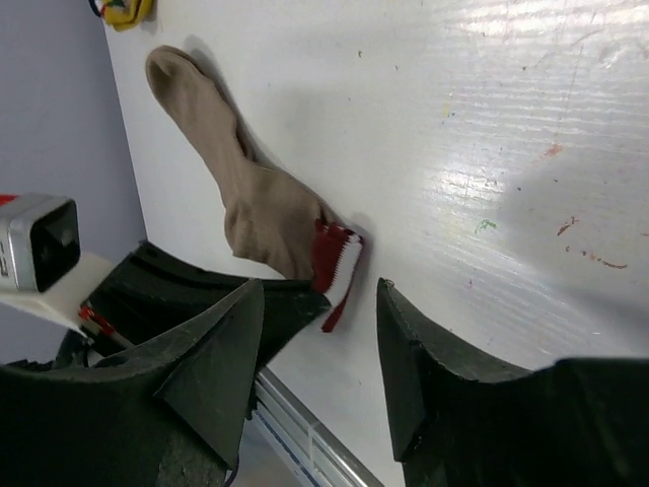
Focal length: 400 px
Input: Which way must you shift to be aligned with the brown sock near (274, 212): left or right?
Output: To bring the tool in line with the brown sock near (274, 212), nudge it left.
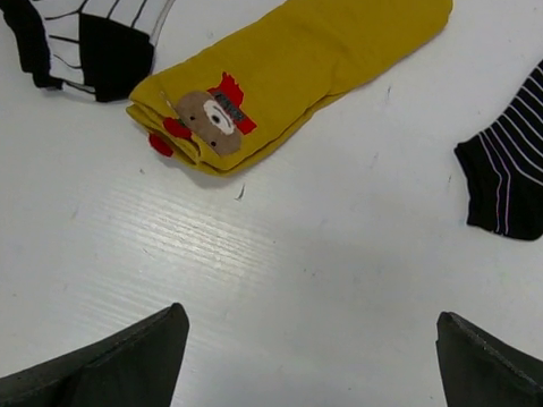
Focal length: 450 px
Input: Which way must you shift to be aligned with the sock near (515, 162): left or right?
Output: To bring the tool in line with the sock near (515, 162), nudge it right.
